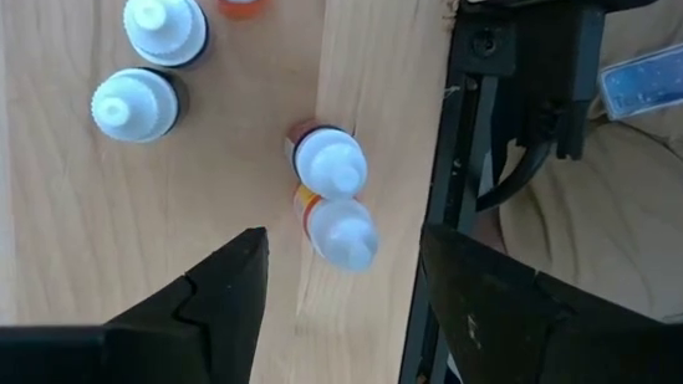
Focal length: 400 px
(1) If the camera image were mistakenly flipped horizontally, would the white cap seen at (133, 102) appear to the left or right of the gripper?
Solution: right
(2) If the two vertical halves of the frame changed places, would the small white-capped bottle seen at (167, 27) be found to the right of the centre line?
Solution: yes
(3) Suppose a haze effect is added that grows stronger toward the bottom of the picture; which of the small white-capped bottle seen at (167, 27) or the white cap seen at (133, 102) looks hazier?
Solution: the white cap
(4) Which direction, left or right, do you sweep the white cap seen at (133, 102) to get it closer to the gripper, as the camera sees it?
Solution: right
